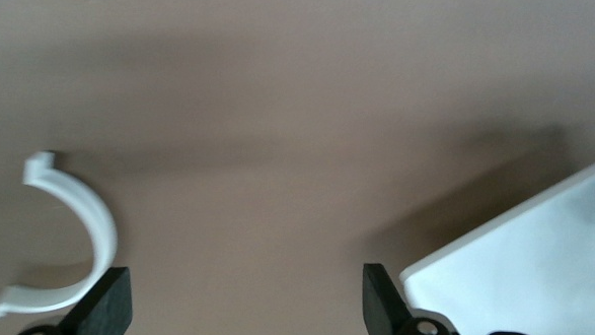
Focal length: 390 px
claw alignment to the white curved clip at (17,298) (cm; use signs: + is right and down) = (-26.6, +14.6)
end effector advance needed to reach the white curved clip at (17,298) (cm) = 24.2
